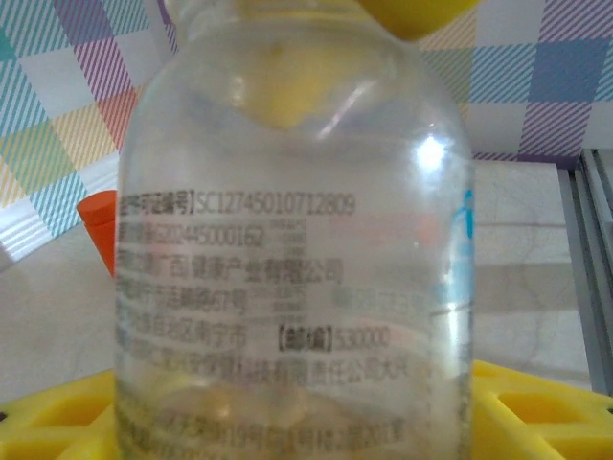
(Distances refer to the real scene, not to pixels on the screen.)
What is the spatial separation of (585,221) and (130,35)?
79.1 centimetres

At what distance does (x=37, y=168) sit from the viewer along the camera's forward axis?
22.50 inches

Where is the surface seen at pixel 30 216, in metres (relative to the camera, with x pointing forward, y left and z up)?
(0.569, 0.414, 0.023)

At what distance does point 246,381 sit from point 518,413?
45 millimetres

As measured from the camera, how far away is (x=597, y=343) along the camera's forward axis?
0.331 metres

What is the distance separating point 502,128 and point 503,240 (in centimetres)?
28.7

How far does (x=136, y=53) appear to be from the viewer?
704mm

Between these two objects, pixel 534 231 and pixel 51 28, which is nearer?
pixel 534 231

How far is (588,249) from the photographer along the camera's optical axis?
1.399ft

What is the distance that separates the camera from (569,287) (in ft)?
1.207

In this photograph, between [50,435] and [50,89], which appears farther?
[50,89]

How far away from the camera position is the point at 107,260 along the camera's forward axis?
453 millimetres

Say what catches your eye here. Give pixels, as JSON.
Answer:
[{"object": "clear bottle", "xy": [287, 240]}]

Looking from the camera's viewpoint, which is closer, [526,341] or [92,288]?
[526,341]

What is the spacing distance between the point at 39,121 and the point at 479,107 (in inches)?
27.77

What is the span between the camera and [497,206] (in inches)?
19.81

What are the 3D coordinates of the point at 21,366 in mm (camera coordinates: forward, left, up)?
(382, 287, -139)

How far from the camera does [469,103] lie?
2.085 feet
